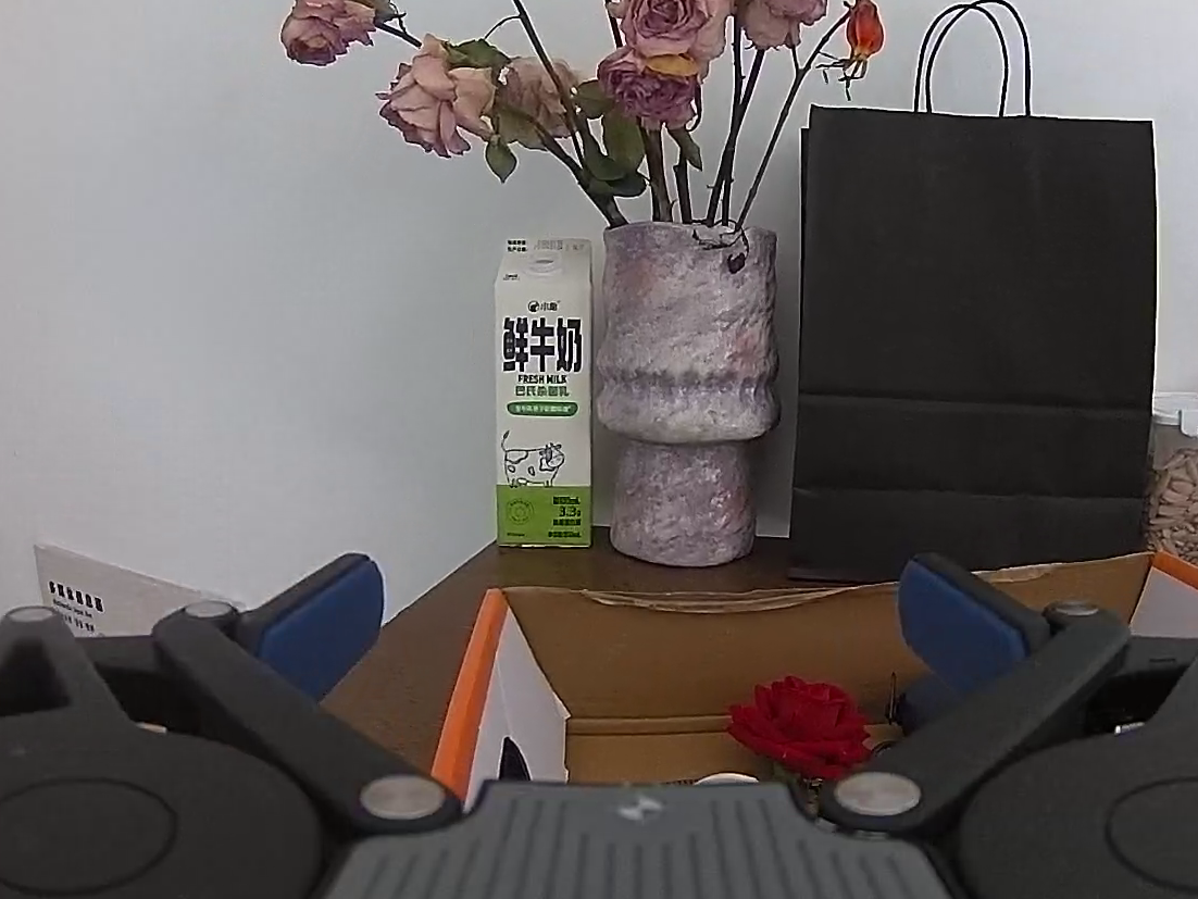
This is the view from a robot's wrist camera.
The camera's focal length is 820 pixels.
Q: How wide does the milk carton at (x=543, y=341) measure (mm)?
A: 69 mm or so.
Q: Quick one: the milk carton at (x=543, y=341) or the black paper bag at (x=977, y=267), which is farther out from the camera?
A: The milk carton, it's more distant.
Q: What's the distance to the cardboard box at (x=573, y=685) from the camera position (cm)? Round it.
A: 33 cm or so.
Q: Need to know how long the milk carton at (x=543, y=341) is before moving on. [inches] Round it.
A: Probably 9 in.
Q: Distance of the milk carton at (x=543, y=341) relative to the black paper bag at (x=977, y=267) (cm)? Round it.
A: It's about 31 cm.
